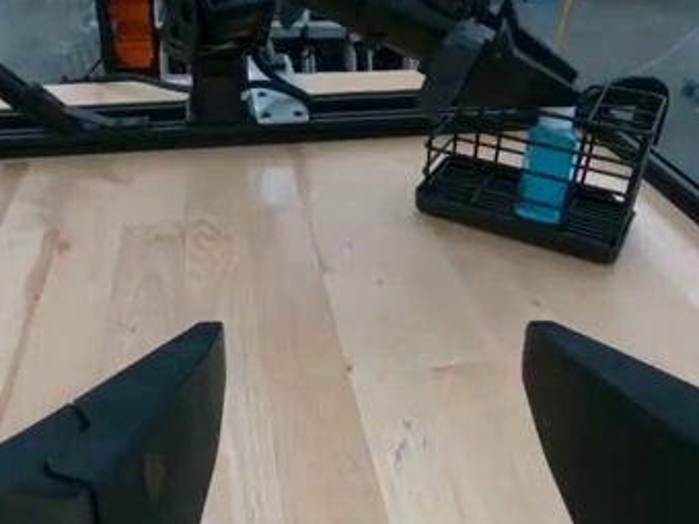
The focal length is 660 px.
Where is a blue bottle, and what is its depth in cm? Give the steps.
Pixel: (556, 144)
Opposite edges: (536, 221), (561, 109)
Size in pixels = sqrt((561 - 536)**2 + (221 - 109)**2) = 115 px
True size ~ 8.2 cm
Distance = focal length * true size / size in pixels = 660 * 8.2 / 115 = 47.1 cm
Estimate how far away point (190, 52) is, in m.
0.580
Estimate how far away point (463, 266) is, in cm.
46.6
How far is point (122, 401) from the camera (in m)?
0.074
